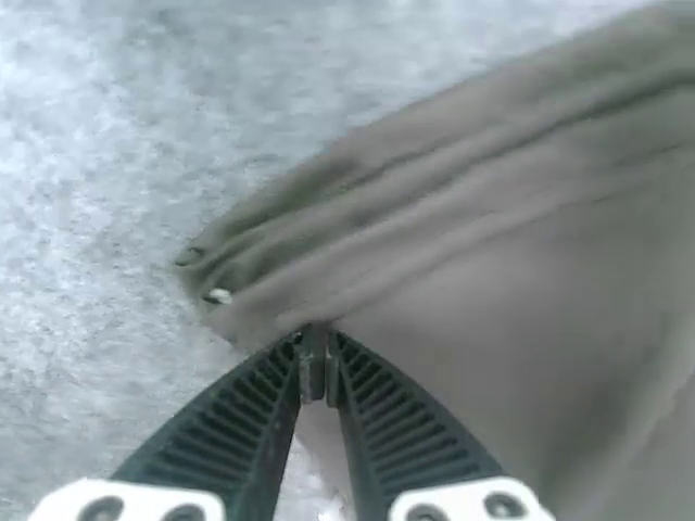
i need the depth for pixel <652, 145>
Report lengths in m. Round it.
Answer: 0.14 metres
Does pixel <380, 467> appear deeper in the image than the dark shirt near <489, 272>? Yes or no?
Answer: No
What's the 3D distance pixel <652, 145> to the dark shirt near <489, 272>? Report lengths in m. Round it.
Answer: 0.06 metres
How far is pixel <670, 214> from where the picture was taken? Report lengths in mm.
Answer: 141 millimetres
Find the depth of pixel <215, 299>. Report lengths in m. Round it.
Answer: 0.14 metres
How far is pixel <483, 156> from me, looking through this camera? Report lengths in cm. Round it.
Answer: 13 centimetres
